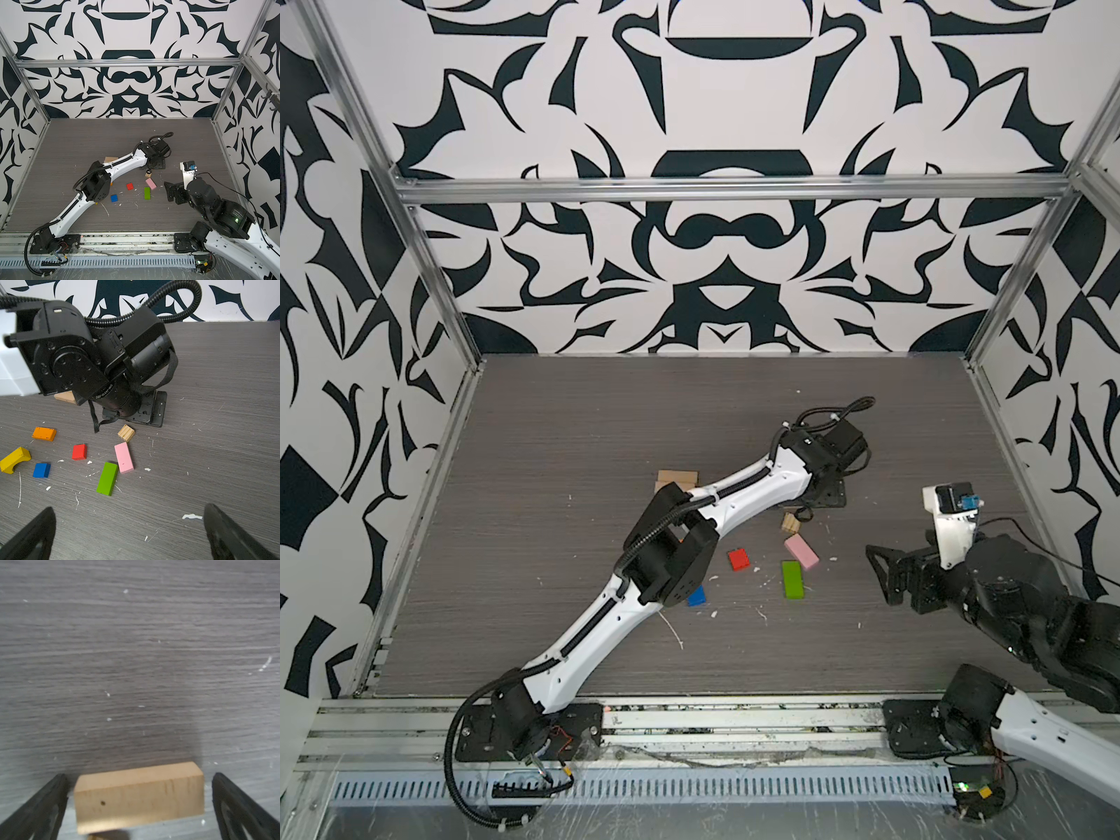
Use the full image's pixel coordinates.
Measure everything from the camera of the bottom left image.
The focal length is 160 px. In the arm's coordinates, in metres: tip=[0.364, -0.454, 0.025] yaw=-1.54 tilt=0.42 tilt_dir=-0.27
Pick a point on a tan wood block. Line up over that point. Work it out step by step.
Tan wood block: pixel (140, 796)
Spot straight below the gripper: (135, 785)
Gap right in the image: about 0.002 m
Gap up in the image: about -0.003 m
Image right, in the arm's axes = (cos(yaw), sin(yaw)) = (cos(-1.54), sin(-1.54)) = (0.031, -1.000)
Image up, in the arm's axes = (-sin(yaw), cos(yaw)) = (1.000, 0.031)
Move = gap right * image right + gap up * image up = 0.002 * (0.031, -1.000) + (-0.003) * (1.000, 0.031) = (-0.003, -0.002) m
Target = tip + move = (0.364, -0.454) + (-0.003, -0.002) = (0.361, -0.456) m
Length of the move = sqrt((-0.003)^2 + (-0.002)^2) = 0.004 m
Lined up already (within 0.02 m)? 0.004 < 0.02, so yes
